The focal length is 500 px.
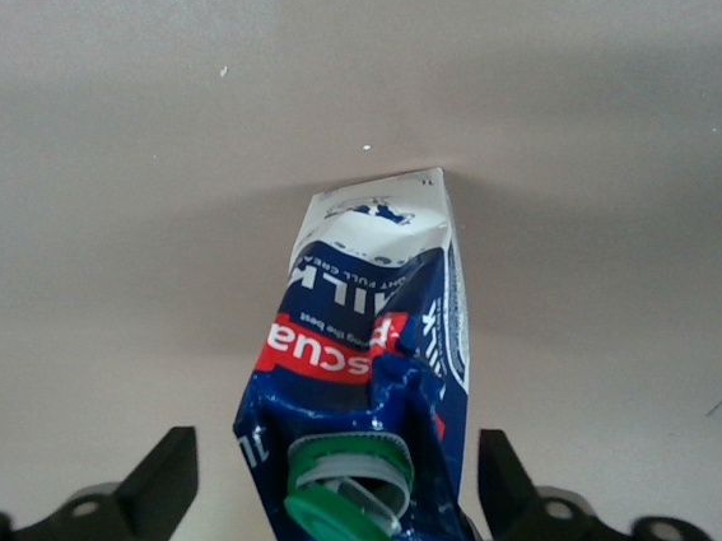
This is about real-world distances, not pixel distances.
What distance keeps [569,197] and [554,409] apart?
15.7 cm

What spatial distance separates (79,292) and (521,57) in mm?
308

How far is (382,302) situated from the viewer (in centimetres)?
16.2

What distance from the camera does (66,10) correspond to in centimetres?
25.4

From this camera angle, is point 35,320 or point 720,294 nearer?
point 720,294

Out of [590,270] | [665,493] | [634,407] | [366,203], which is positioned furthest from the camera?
[665,493]

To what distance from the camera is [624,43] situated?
241 millimetres

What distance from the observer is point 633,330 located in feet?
1.029

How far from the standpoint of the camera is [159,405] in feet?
1.228

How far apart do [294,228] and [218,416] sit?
6.70 inches

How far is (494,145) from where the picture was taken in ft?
0.879

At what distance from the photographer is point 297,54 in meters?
0.255

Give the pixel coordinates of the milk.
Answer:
(366,343)

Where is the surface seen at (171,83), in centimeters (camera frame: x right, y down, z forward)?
(-10.2, -10.1, 26.6)

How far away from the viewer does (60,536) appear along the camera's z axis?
0.098 m

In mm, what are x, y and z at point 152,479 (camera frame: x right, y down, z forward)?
(-51, 51, 120)

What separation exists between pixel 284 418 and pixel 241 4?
21.6 cm

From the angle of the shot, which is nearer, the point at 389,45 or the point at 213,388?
the point at 389,45
